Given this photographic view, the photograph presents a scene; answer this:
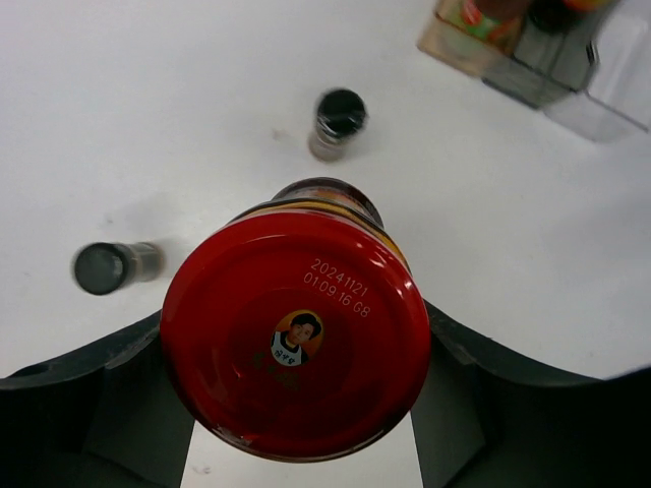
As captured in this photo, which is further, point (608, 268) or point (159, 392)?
point (608, 268)

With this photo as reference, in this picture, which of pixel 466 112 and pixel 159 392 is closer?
pixel 159 392

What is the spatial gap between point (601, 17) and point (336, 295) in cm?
49.4

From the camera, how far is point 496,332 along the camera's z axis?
44.2cm

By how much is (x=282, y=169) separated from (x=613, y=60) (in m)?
0.40

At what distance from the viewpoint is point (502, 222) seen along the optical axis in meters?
0.44

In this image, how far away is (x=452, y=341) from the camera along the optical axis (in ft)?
0.30

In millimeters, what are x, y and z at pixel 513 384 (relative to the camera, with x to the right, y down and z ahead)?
(29, 21, 60)

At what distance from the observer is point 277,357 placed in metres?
0.10

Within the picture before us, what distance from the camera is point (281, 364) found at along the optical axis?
0.338 ft

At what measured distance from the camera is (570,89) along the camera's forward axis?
39.3 centimetres

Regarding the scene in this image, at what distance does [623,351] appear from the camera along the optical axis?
1.494 ft

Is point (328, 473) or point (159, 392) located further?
point (328, 473)

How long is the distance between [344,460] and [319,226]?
405 millimetres

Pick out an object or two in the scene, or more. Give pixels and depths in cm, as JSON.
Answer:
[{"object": "red lid", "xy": [295, 341], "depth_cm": 10.2}]

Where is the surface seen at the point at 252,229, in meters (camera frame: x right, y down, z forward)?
(-0.017, -0.005, 0.098)

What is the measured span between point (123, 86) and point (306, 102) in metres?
0.19

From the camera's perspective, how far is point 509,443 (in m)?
0.06
